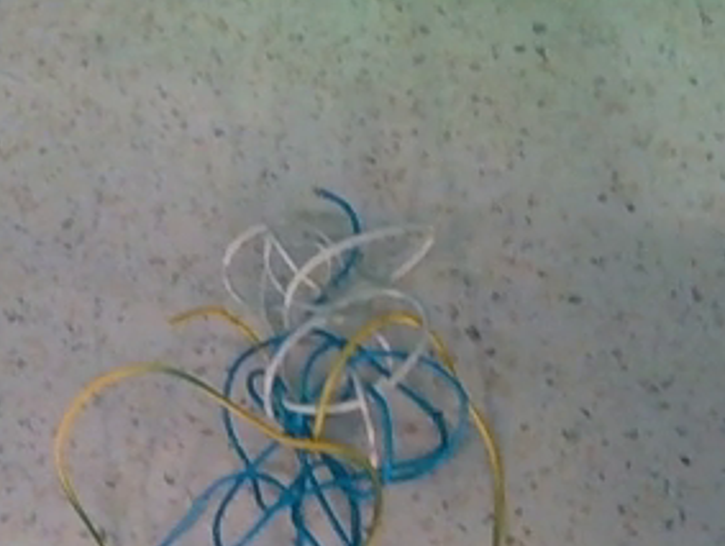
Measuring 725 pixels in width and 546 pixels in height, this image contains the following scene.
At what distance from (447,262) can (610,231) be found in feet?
0.150

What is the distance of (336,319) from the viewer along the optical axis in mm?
301

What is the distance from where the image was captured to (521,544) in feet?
0.838

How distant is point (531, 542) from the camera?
0.835ft

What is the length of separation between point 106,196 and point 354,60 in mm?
98

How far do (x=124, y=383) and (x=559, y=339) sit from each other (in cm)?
13.4

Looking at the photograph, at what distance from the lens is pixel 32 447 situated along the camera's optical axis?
31.1 centimetres

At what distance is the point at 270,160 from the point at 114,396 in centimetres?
9.4

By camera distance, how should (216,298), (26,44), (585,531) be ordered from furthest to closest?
(26,44) → (216,298) → (585,531)

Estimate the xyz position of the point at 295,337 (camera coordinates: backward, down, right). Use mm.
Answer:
(-300, 19, -20)

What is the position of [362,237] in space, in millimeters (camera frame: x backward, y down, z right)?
(-311, -11, -1)

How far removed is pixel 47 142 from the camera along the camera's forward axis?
0.374 metres

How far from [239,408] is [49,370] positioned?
87 mm

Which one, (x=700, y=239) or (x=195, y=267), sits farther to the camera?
(x=195, y=267)

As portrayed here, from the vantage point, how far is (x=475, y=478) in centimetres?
26.7

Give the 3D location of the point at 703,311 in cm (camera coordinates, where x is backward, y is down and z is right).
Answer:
(-27.2, 1.1, 8.7)

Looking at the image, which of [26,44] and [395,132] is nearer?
[395,132]

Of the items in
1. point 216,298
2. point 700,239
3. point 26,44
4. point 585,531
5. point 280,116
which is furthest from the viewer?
point 26,44

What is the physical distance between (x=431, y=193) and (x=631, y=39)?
0.075m

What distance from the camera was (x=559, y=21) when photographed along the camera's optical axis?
0.329 metres

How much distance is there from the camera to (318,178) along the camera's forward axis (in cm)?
32.8

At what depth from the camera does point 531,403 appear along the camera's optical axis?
0.894ft

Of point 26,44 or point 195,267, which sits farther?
point 26,44
